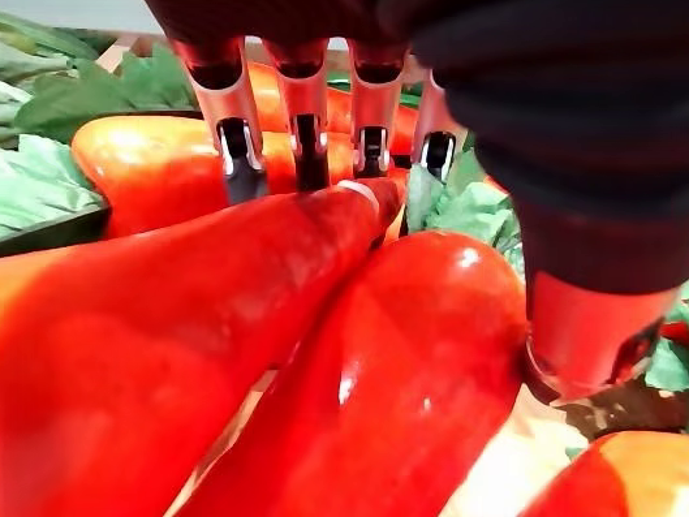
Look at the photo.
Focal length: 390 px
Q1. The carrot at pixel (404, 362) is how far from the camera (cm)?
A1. 7.7 cm

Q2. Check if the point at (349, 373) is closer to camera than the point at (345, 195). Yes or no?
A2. yes

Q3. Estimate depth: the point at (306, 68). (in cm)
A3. 11.8 cm

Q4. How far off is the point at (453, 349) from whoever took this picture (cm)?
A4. 7.9 cm

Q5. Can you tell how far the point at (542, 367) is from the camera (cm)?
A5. 7.9 cm

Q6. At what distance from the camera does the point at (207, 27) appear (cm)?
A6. 8.6 cm

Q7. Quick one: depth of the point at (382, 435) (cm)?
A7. 7.2 cm

